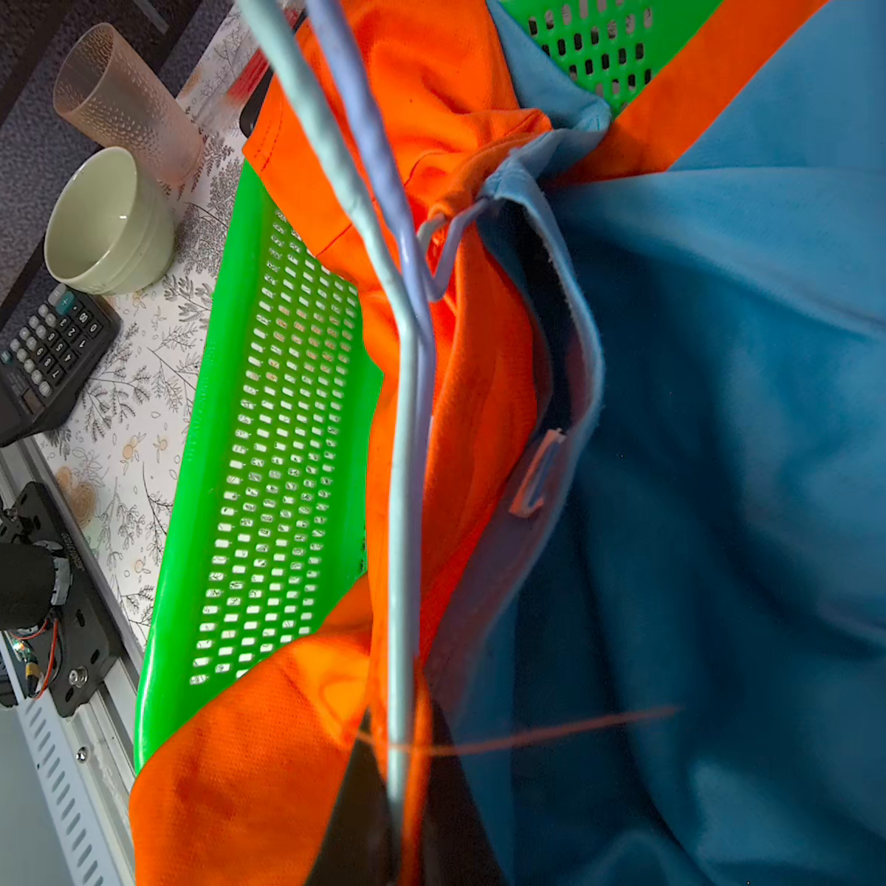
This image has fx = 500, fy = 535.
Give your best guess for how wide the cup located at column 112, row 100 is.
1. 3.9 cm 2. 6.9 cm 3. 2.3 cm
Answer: 2.
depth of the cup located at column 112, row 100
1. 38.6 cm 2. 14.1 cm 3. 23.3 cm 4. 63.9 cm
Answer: 1.
